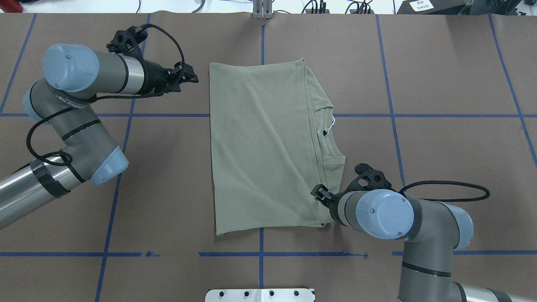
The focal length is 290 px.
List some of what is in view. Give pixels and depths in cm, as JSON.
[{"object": "aluminium frame post", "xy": [261, 9], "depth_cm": 99.1}, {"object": "red water bottle", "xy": [7, 6], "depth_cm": 112.1}]
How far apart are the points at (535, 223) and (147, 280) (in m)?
1.034
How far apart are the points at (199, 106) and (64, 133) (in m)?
0.410
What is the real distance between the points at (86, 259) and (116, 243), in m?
0.078
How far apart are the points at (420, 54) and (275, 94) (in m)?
0.514
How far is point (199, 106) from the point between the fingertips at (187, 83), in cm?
14.0
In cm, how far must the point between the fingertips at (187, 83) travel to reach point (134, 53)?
16.6
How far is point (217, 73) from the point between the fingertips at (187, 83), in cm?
18.1
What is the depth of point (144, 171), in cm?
82.8
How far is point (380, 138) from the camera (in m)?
0.877
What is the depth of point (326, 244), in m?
0.766
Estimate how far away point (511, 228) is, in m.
0.789
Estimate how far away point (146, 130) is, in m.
0.876
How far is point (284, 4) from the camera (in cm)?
119.6
